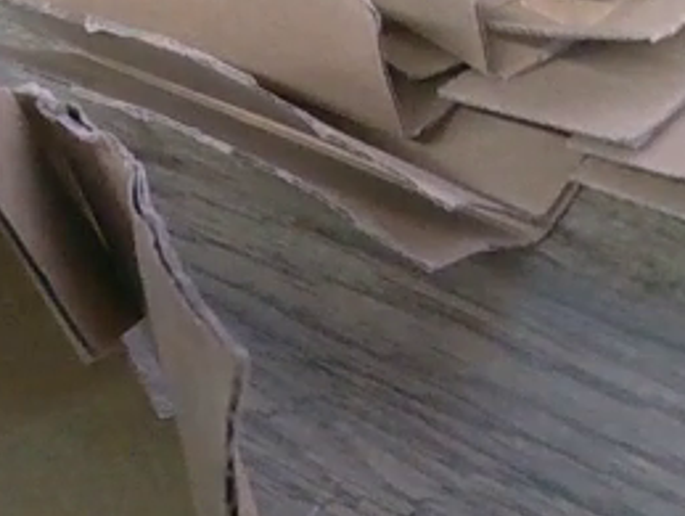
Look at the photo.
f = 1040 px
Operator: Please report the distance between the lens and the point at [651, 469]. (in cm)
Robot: 24.7 centimeters
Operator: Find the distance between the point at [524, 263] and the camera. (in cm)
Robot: 28.6 centimeters
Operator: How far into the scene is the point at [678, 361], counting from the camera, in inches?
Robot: 10.3 inches
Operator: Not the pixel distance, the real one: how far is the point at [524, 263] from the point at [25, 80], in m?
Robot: 0.189 meters
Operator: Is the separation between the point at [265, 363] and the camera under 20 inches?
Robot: yep
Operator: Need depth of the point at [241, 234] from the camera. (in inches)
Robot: 12.0 inches
